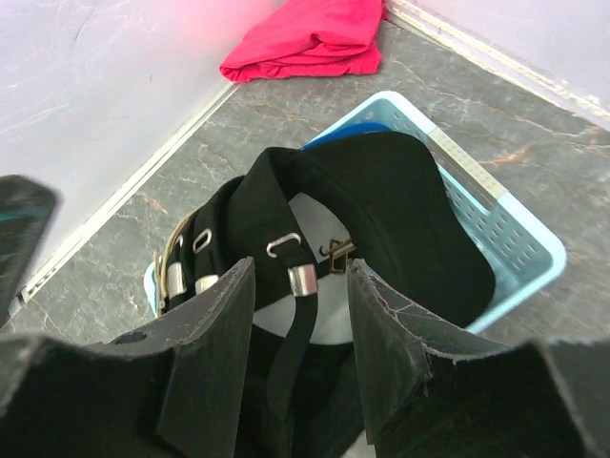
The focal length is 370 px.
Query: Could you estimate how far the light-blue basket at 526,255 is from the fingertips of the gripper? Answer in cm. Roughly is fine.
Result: about 22 cm
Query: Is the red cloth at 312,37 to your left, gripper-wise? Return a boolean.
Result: false
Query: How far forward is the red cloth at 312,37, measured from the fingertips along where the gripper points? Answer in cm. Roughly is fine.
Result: about 36 cm
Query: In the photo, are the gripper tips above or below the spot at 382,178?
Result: below
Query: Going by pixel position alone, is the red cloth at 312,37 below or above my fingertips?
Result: above
